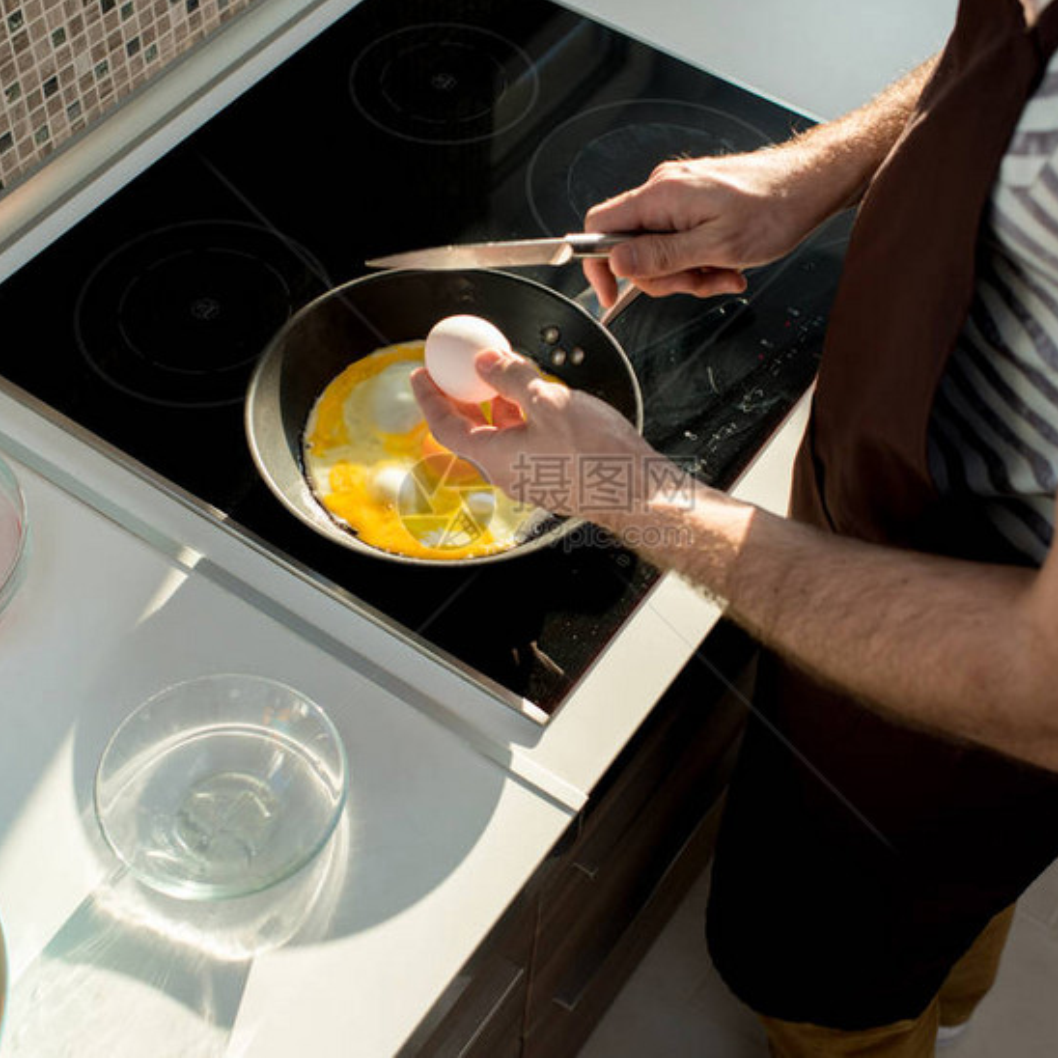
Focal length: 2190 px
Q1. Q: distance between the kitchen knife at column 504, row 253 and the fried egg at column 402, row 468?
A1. Around 0.5ft

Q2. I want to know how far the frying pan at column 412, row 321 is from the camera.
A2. Around 4.8ft

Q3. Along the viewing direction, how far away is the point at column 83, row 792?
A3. Around 4.1ft

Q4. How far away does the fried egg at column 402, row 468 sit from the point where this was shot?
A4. Around 4.5ft

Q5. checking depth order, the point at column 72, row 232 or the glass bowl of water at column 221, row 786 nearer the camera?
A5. The glass bowl of water at column 221, row 786

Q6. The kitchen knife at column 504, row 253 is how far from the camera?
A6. Around 4.6ft

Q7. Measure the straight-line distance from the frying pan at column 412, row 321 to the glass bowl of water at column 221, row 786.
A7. Around 1.2ft

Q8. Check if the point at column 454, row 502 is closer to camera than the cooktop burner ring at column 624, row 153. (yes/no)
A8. Yes

